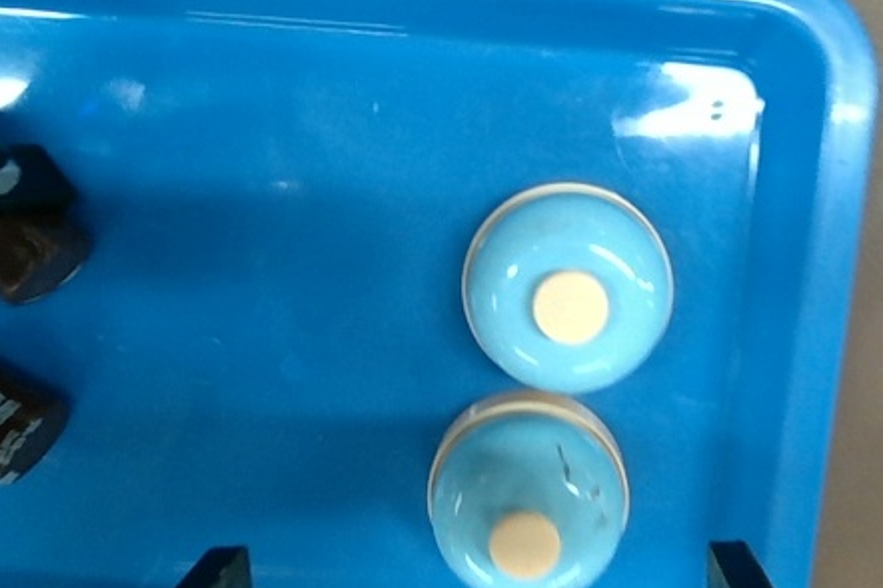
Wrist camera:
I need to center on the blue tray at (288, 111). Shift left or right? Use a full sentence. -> To grasp the blue tray at (288, 111), the jaws have to slide left.
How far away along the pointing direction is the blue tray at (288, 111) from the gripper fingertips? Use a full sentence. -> In the pointing direction, the distance still to close between the jaws and the blue tray at (288, 111) is 0.090 m.
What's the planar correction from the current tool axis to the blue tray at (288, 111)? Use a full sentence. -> To line the gripper up with the blue tray at (288, 111) in its own frame, it should move 0.064 m left and 0.101 m up.
